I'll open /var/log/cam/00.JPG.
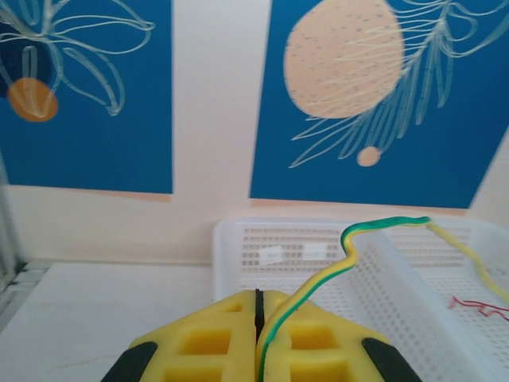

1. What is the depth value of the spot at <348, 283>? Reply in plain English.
52.5 centimeters.
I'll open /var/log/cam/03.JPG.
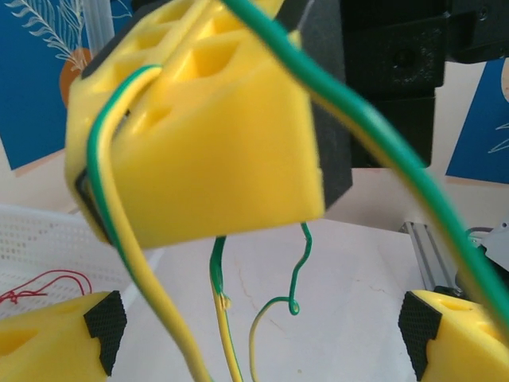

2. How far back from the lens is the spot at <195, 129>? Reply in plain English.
Looks like 4.5 centimeters.
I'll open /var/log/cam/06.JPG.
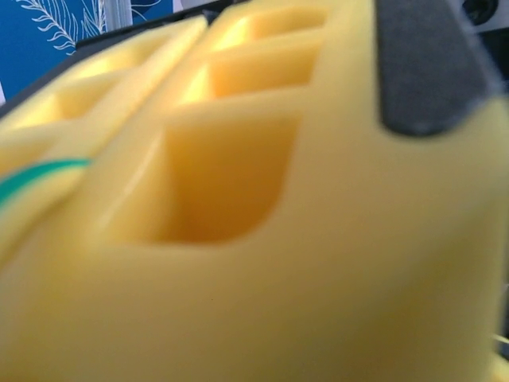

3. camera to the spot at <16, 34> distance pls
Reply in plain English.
Estimated at 47.9 centimeters.
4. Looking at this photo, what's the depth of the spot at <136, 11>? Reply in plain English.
About 65.9 centimeters.
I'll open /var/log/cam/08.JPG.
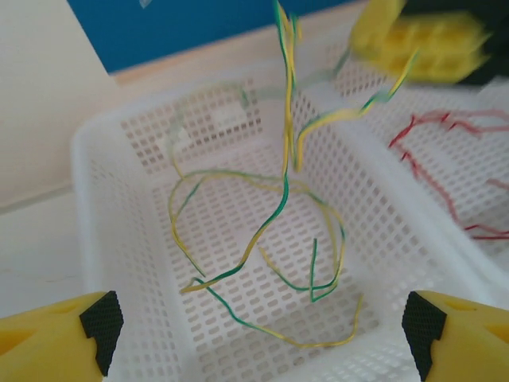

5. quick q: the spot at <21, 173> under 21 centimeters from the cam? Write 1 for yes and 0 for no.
0
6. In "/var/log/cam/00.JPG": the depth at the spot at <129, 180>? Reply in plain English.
48.9 centimeters.
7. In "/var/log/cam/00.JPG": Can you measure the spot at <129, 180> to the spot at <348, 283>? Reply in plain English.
They're about 39.5 centimeters apart.
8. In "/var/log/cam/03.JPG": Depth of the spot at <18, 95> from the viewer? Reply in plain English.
The camera is 54.3 centimeters from the spot at <18, 95>.
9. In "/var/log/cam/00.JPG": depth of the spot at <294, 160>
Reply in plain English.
The spot at <294, 160> sits about 50.1 centimeters away.
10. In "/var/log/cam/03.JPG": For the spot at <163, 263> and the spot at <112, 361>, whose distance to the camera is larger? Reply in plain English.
The more distant is the spot at <163, 263>.
